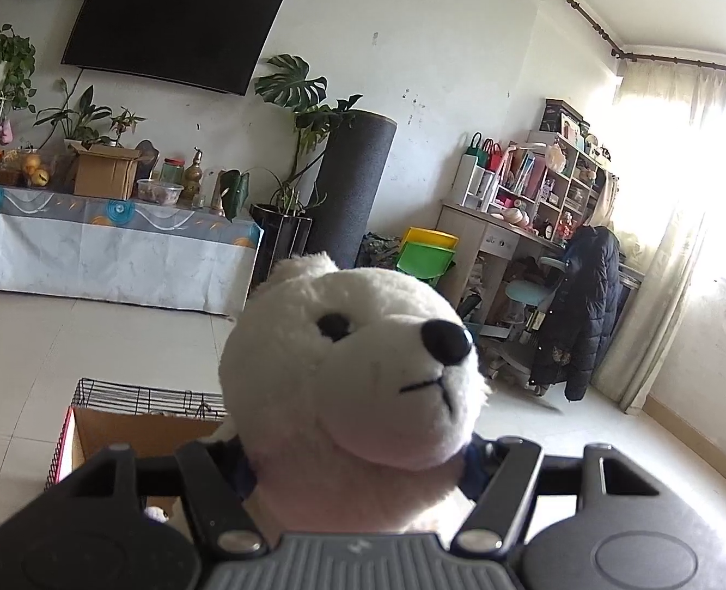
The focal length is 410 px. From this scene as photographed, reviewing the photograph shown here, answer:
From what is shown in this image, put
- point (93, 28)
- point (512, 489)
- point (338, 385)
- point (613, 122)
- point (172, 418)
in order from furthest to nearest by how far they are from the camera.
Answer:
point (613, 122)
point (93, 28)
point (172, 418)
point (338, 385)
point (512, 489)

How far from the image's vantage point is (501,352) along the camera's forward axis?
1.88m

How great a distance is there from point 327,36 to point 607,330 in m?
1.95

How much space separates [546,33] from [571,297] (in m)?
1.82

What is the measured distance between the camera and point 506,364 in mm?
2020

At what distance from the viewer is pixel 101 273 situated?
134.6cm

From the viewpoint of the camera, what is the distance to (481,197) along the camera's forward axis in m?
2.17

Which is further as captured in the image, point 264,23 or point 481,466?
point 264,23

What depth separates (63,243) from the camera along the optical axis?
1234 mm

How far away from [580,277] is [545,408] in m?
0.64

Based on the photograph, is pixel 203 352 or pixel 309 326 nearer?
pixel 309 326

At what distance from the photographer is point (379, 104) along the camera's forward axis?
1889 mm

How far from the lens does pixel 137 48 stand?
1292mm

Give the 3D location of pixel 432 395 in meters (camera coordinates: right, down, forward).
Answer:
(0.017, 0.024, 0.095)

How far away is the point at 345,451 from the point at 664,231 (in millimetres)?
2701

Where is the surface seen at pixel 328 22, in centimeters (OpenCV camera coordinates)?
(-16.1, -131.1, 162.1)

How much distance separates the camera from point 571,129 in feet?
7.46

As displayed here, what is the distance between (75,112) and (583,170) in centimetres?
292.1

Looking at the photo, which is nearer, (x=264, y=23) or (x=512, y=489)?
(x=512, y=489)

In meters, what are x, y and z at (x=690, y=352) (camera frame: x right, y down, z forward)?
(2.025, 0.304, 1.882)

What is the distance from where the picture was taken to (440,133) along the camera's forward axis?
6.817 feet

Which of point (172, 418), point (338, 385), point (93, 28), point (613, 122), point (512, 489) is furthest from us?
point (613, 122)

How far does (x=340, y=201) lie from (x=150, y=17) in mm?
1220
